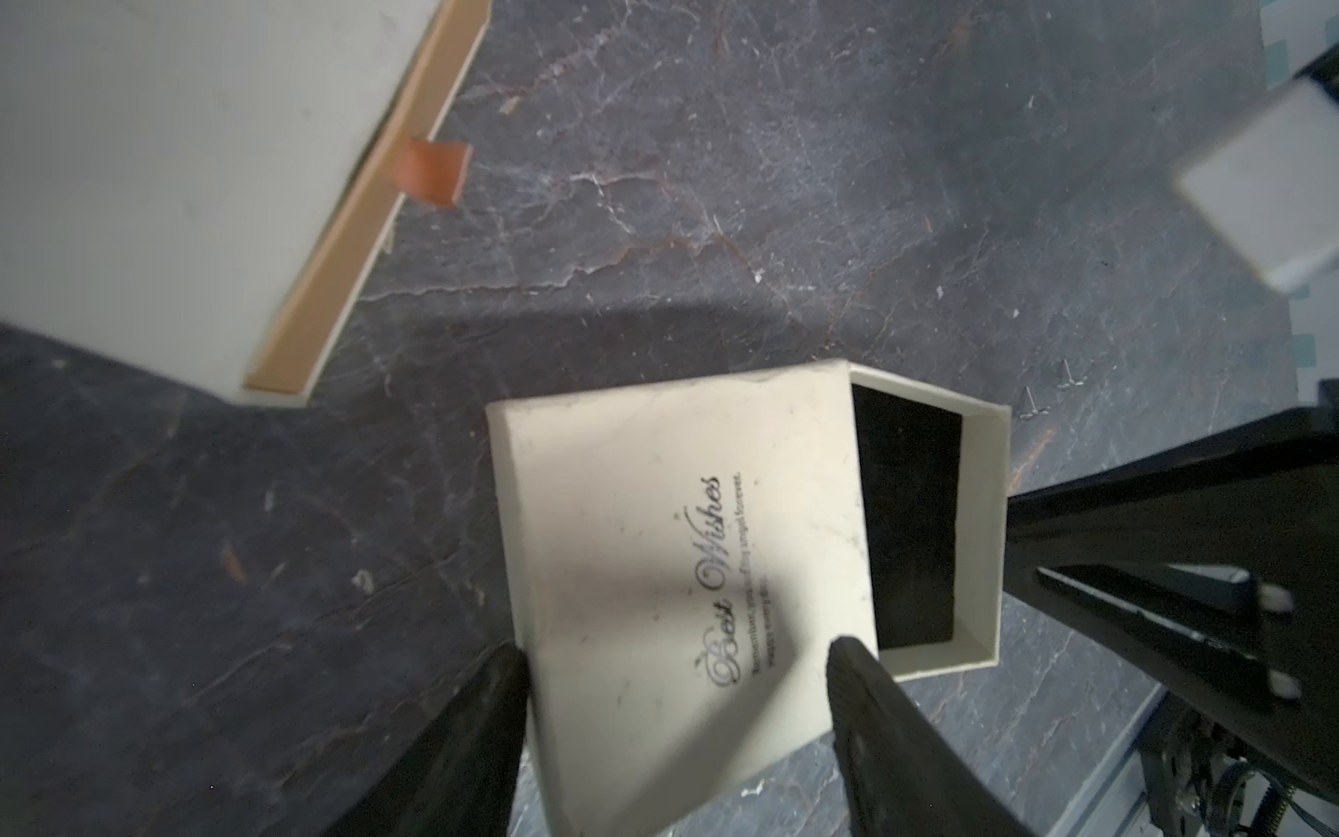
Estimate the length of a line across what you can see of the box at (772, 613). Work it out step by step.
Actual size: about 7.7 cm
Edges: (742, 373), (791, 753)
Apparent size = sqrt((791 - 742)^2 + (753 - 373)^2) = 383 px
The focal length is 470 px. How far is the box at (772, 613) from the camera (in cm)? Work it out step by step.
Distance = focal length * actual size / apparent size = 470 * 7.7 / 383 = 9.4 cm
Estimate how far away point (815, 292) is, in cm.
15.5
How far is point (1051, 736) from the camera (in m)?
0.214
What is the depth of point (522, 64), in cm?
11.3
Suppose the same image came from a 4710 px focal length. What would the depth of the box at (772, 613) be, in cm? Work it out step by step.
Distance = focal length * actual size / apparent size = 4710 * 7.7 / 383 = 94.7 cm
